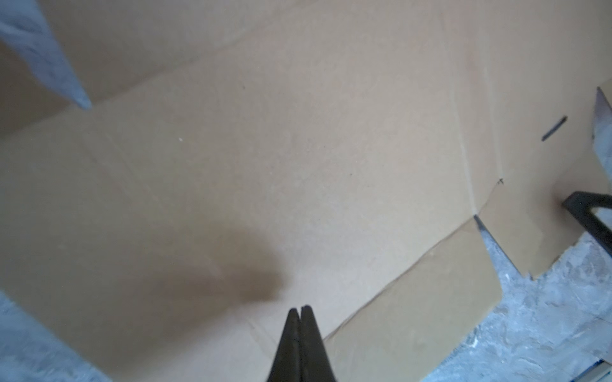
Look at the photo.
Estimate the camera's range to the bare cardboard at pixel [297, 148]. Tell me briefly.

I'd say 4 inches.

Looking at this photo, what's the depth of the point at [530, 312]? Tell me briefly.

9 inches.

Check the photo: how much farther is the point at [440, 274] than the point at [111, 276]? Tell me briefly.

3 inches more distance.

